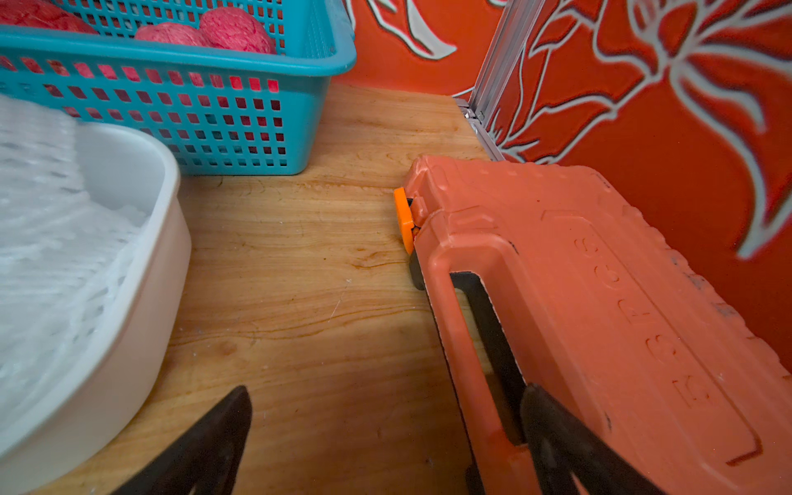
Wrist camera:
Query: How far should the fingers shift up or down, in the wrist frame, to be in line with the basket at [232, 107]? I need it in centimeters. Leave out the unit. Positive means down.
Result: -8.0
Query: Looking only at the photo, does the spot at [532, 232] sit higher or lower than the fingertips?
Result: higher
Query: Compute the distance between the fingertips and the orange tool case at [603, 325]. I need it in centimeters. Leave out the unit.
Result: 12.8
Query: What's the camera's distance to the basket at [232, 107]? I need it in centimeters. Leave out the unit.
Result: 18.3
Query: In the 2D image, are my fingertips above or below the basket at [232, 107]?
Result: below
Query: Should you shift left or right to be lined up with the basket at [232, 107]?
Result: left
